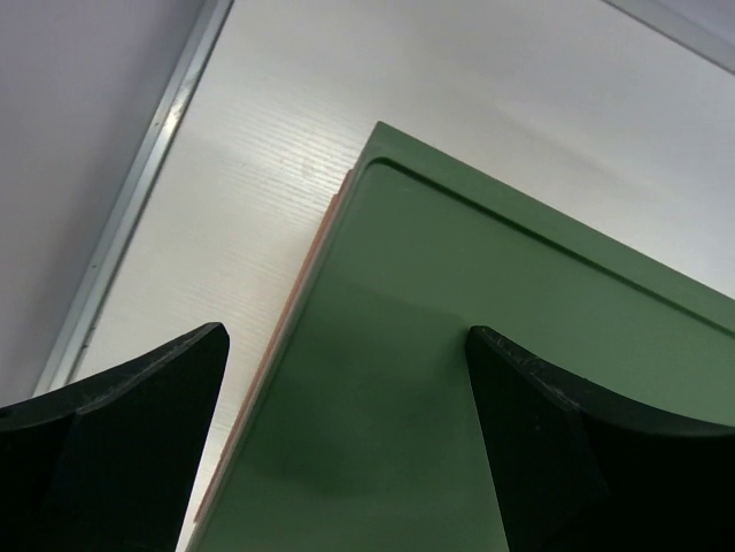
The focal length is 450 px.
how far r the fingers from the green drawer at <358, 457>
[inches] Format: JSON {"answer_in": 1.5}
